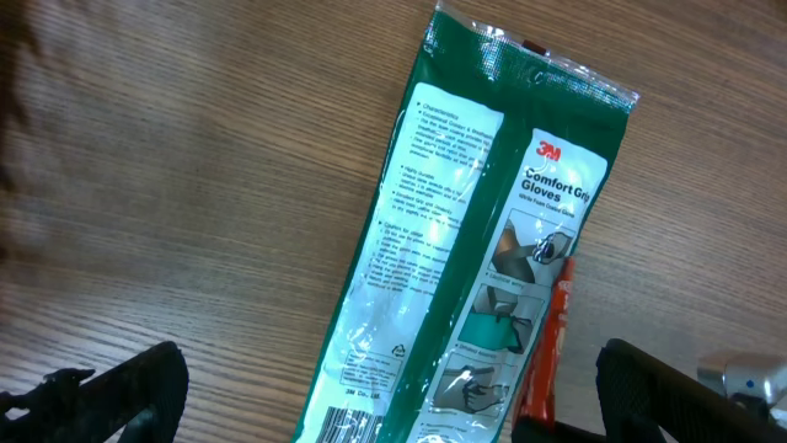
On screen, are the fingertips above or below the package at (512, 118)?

The fingertips appear below the package at (512, 118) in the picture.

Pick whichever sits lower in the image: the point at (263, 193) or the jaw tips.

The jaw tips are lower in the image.

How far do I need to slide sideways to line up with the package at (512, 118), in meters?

Should be 0.067 m to the right.

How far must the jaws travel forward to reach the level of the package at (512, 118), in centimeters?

Approximately 15.6 cm.

